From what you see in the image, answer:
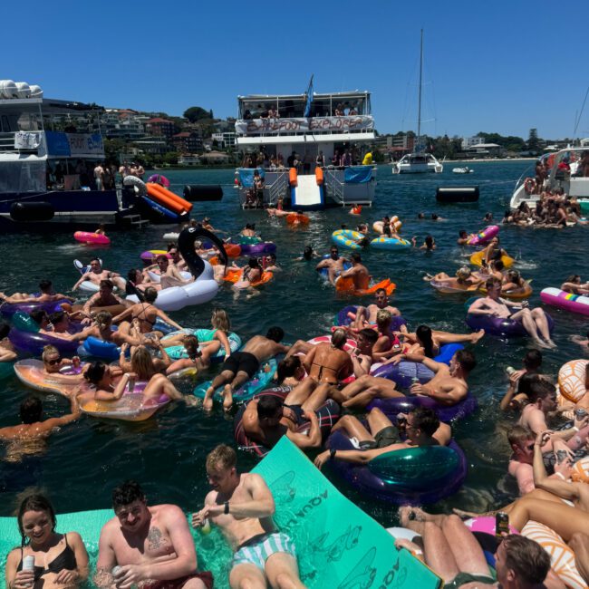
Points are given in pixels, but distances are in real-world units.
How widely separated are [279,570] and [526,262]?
1489cm

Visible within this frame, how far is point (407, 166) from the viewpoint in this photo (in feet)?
243

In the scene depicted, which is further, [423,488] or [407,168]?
[407,168]

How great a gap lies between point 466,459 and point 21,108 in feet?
86.5

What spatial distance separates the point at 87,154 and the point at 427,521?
27.1 metres

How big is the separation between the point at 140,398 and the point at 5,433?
5.74ft

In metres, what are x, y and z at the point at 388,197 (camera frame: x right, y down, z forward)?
(7.49, -7.71, 40.22)

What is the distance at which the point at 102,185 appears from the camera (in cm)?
2534

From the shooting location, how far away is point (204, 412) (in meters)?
7.48

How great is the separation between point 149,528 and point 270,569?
104 centimetres

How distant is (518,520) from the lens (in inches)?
172

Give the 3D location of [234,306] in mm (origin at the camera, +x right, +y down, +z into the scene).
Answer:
(-1524, 309, 12727)

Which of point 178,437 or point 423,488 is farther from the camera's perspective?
point 178,437

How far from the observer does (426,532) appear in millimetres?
4273

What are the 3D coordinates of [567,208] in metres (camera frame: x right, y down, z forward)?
(12.66, -3.97, 23.33)

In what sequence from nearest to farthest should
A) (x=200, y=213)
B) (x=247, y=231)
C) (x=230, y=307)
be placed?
1. (x=230, y=307)
2. (x=247, y=231)
3. (x=200, y=213)

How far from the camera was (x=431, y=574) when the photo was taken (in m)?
3.37

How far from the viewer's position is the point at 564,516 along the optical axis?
4.20 meters

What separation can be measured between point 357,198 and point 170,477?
1045 inches

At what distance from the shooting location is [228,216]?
30.3 m

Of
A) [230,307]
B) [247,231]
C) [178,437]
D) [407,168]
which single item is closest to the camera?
[178,437]

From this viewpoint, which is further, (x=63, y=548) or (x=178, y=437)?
(x=178, y=437)

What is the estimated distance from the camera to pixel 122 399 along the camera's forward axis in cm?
729
